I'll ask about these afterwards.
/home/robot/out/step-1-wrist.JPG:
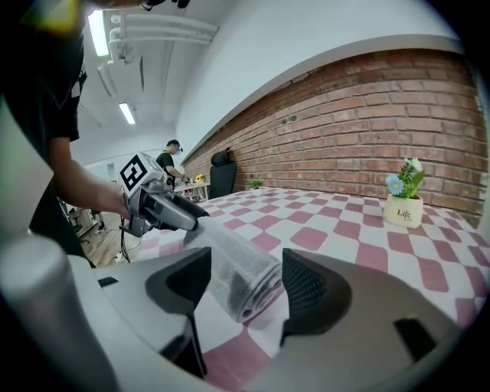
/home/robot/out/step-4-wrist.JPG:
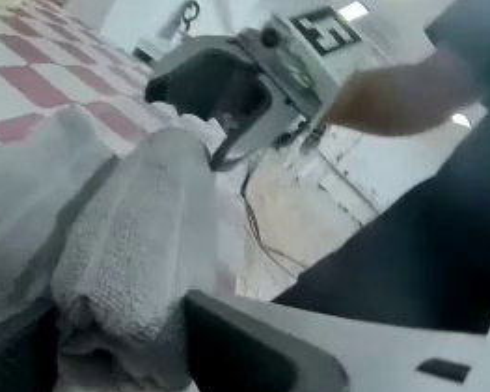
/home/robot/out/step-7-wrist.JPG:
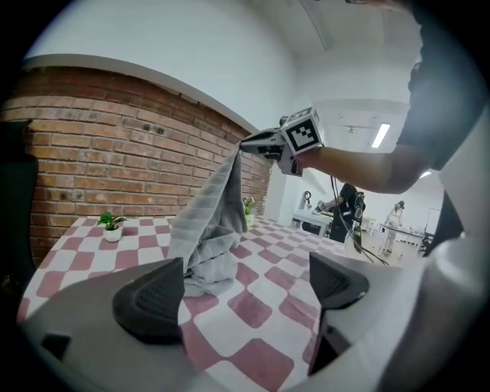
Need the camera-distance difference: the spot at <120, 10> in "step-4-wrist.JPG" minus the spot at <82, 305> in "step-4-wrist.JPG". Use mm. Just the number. 757
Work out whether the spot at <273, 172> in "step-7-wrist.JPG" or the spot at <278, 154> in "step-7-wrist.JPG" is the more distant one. spot at <273, 172> in "step-7-wrist.JPG"
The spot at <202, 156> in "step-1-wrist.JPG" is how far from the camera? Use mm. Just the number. 2080
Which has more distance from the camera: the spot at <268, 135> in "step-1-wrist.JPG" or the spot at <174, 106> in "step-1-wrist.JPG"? spot at <174, 106> in "step-1-wrist.JPG"
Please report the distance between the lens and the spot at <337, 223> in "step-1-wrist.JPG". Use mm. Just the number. 267
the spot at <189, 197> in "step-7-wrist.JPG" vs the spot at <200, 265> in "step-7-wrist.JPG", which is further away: spot at <189, 197> in "step-7-wrist.JPG"
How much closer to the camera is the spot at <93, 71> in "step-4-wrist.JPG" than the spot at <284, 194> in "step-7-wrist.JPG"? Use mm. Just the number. 791
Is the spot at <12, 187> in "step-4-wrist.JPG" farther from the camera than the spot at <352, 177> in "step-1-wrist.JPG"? no
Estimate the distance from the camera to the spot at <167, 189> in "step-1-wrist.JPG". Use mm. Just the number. 227
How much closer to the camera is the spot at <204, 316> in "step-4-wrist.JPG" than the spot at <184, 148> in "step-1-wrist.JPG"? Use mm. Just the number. 2564
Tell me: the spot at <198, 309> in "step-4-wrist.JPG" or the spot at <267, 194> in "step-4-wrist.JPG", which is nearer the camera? spot at <198, 309> in "step-4-wrist.JPG"
